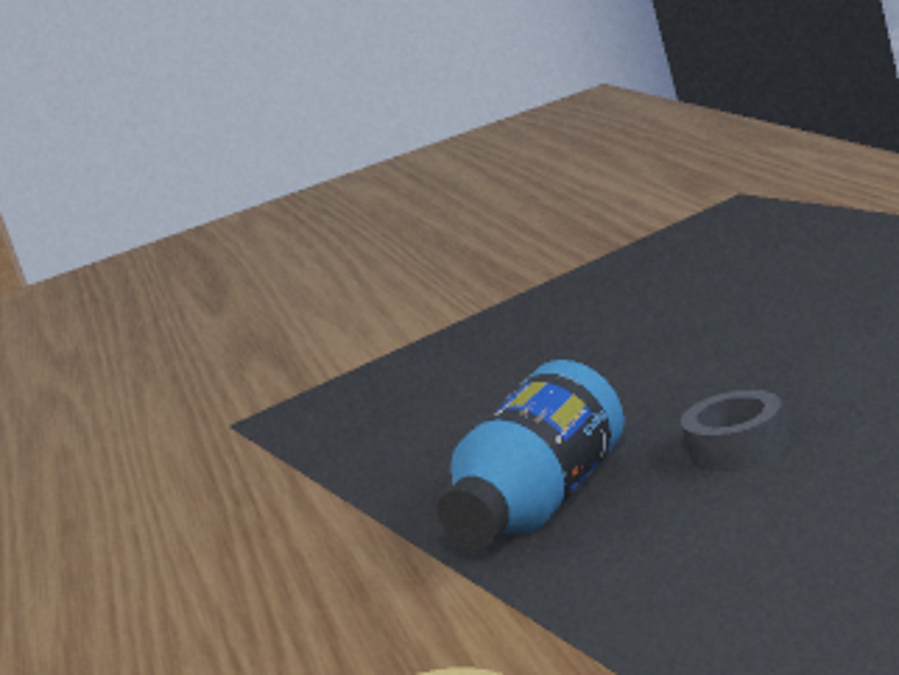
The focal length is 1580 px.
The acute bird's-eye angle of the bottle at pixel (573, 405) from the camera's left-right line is 59 deg.
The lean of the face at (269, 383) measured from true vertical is 90 deg.
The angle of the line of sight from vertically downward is 71 deg.
